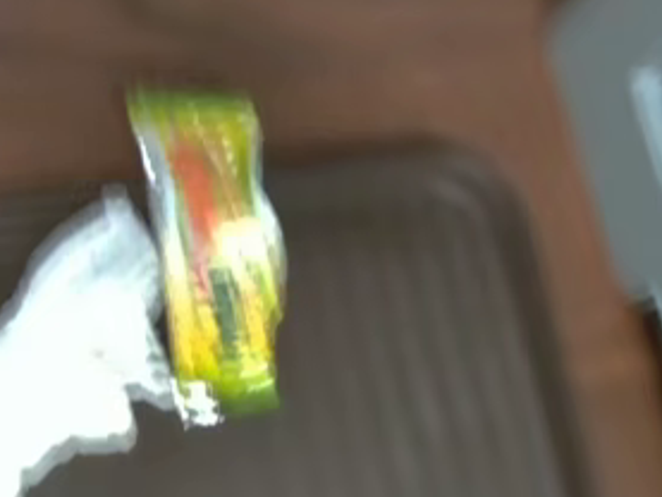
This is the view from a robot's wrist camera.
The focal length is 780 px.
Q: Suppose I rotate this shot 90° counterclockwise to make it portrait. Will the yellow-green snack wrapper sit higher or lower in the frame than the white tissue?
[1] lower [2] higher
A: [2]
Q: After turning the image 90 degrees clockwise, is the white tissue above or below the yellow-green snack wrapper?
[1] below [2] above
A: [2]
